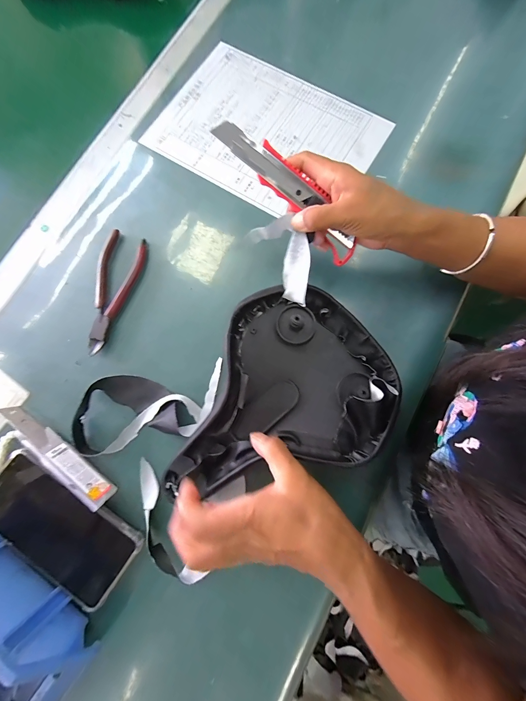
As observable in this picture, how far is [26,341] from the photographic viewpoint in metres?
0.350

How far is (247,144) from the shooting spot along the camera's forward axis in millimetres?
234

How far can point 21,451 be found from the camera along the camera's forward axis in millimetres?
315

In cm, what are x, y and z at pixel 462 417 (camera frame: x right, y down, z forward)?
(15.5, 5.0, 20.6)

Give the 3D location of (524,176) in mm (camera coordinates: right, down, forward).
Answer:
(523, -351, 492)

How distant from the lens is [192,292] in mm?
367

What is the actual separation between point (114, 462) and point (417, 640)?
312 millimetres

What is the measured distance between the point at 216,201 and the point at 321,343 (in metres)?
0.241

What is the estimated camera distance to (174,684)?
0.970 ft

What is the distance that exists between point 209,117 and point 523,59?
0.475 metres

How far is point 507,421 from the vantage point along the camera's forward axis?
172 mm

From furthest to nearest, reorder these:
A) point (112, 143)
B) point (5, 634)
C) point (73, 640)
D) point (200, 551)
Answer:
point (112, 143), point (73, 640), point (5, 634), point (200, 551)

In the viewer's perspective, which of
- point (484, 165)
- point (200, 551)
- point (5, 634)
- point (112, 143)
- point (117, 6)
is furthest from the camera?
point (117, 6)

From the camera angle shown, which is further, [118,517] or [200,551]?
[118,517]

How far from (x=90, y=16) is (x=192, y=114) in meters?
0.350

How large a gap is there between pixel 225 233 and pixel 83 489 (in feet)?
1.077

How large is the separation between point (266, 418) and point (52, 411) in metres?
0.255

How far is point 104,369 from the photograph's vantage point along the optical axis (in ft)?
1.095

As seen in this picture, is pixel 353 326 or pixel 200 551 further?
pixel 353 326

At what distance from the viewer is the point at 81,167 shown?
37.9cm

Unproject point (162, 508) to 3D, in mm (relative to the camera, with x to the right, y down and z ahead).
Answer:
(-109, 171, 324)

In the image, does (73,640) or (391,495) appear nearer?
(73,640)

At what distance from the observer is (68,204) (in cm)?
37.1
